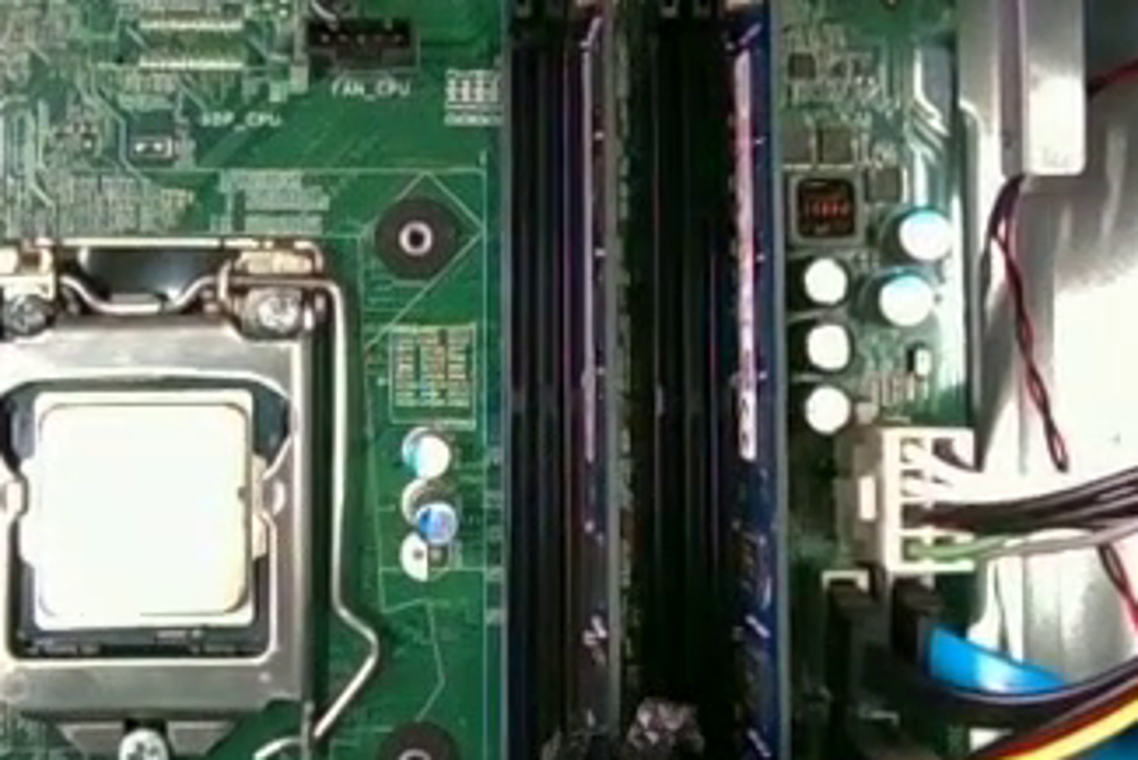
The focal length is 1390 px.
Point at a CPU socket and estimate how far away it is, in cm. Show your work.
Position in the image: (155, 439)
Edges: (157, 243), (157, 719)
Apparent size = 719 − 243 = 476 px
Real size ≈ 6.7 cm
Distance from the camera = focal length × real size / apparent size = 1390 × 6.7 / 476 = 19.6 cm
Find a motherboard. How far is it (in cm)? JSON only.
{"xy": [78, 408], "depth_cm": 19.3}
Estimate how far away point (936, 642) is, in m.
0.182
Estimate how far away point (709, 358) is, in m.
0.194
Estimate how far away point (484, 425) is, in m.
0.201
